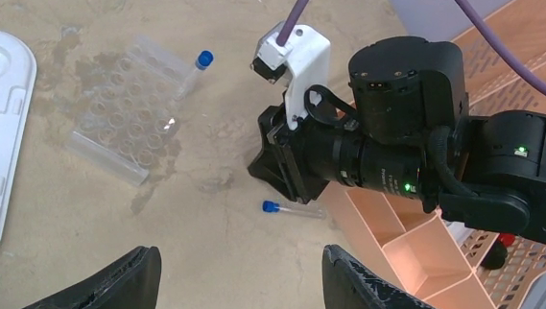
1. Are the camera and the spot at (x=75, y=28) separated by more than 280 millimeters? (yes/no)
Yes
2. What's the as-the-crow-flies distance from the spot at (x=35, y=59) to the spot at (x=333, y=81)?
Approx. 378 millimeters
3. So how much further back is the spot at (x=333, y=81) than the spot at (x=508, y=224), then?
Approx. 329 millimeters
